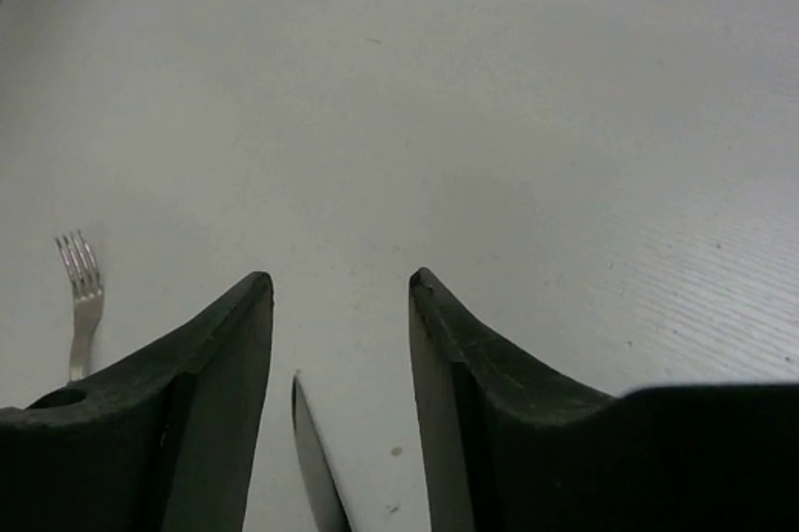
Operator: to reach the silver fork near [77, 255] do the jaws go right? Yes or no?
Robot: No.
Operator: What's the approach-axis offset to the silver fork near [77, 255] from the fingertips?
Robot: 166 millimetres.
